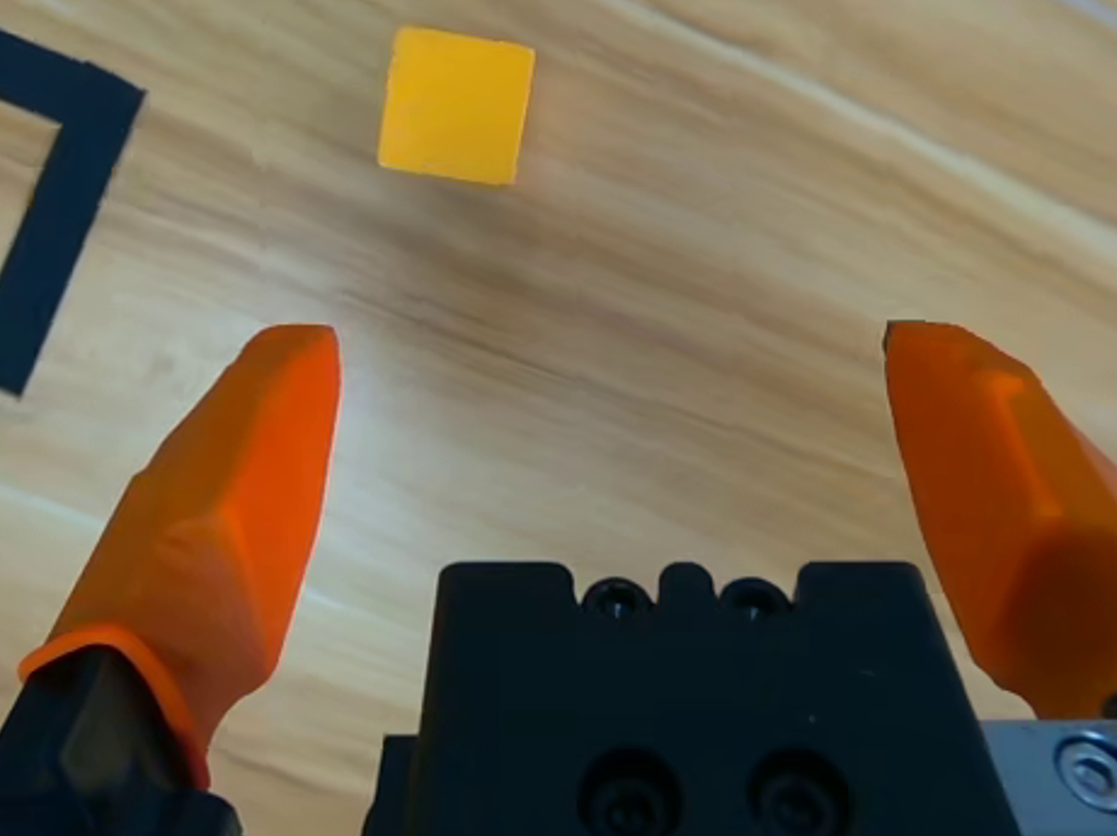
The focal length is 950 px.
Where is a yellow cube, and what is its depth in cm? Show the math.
Pixel: (456, 107)
Opposite edges: (443, 175), (467, 36)
Span in the image = sqrt((467 - 443)**2 + (175 - 36)**2) = 141 px
Real span ~ 3.9 cm
Depth = focal length * real span / span in the image = 950 * 3.9 / 141 = 26.3 cm
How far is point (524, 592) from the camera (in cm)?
8.3
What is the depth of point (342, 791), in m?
0.317
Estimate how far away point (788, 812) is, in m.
0.069
